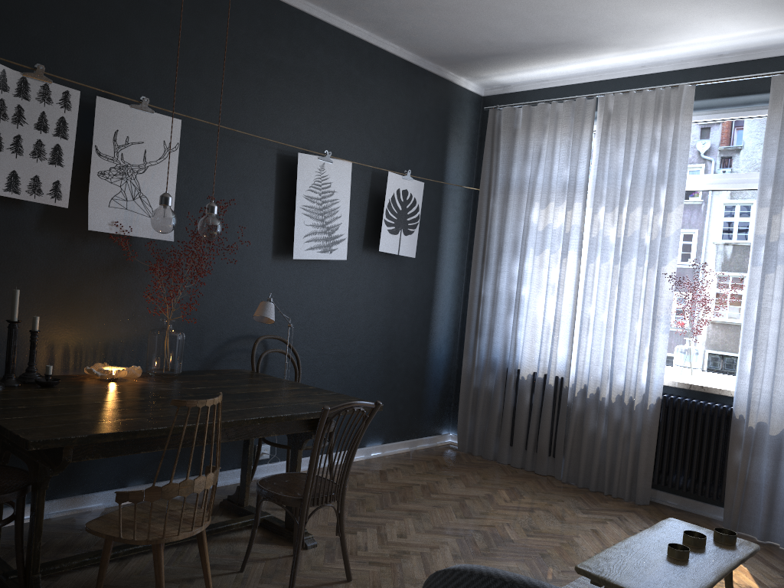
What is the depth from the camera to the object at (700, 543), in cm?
221.6
